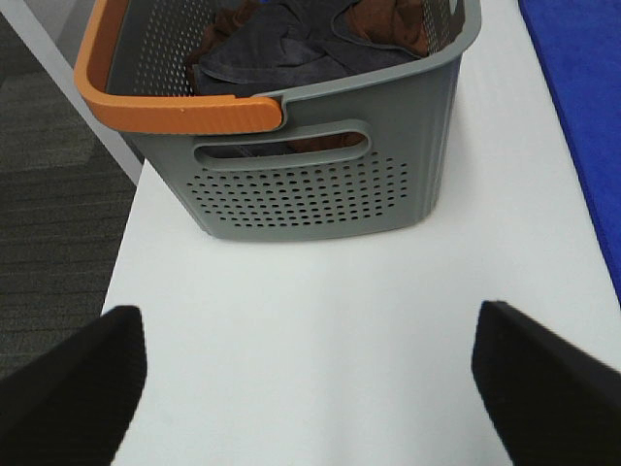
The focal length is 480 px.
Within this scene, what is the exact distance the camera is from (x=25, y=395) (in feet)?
0.254

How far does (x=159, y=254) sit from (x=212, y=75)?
7.28 inches

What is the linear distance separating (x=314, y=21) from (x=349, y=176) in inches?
9.38

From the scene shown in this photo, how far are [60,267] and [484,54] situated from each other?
1.173 meters

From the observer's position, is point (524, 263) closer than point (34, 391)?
No

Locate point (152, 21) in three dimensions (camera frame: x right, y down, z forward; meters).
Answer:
(-0.136, -0.166, 0.421)

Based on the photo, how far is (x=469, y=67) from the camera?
1.744 ft

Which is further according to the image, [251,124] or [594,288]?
[594,288]

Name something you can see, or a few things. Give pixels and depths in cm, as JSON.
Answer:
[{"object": "dark grey carpeted floor", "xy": [49, 194], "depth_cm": 142.5}]

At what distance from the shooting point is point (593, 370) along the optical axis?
0.085 m

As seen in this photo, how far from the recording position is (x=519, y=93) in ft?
1.638

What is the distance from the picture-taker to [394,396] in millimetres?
357

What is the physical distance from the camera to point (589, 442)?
0.077m

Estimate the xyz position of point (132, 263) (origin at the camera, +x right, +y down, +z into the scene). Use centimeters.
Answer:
(-16.9, 5.0, 46.2)

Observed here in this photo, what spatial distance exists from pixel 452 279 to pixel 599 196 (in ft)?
0.493

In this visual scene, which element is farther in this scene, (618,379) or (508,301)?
(508,301)

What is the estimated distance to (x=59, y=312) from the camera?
1.203m

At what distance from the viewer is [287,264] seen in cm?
43.3
